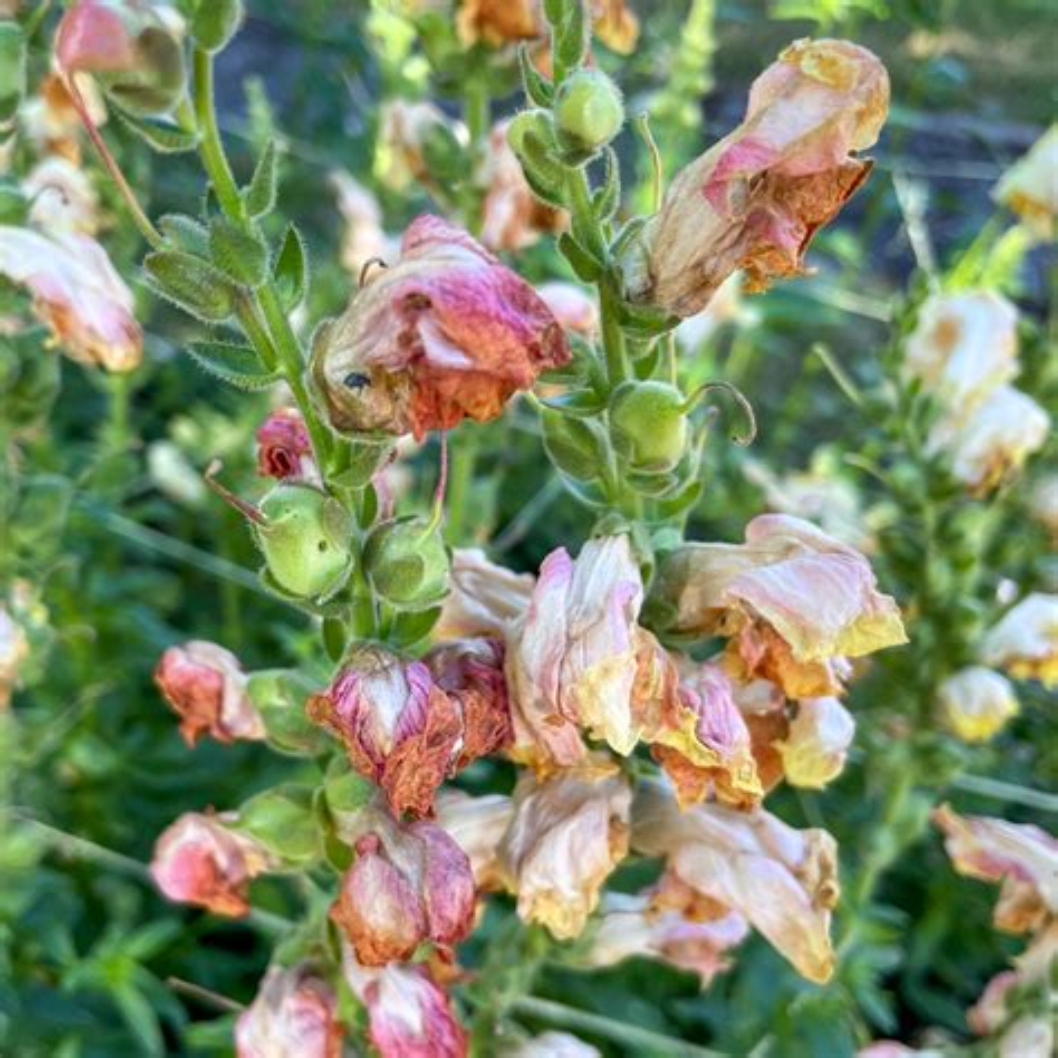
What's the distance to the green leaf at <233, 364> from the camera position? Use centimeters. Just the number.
23.6
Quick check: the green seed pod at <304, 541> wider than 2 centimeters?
no
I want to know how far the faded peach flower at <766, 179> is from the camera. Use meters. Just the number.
0.238
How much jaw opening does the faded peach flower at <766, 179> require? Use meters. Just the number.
0.012
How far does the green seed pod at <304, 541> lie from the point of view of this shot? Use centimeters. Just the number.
23.3
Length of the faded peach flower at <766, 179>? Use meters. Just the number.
0.031
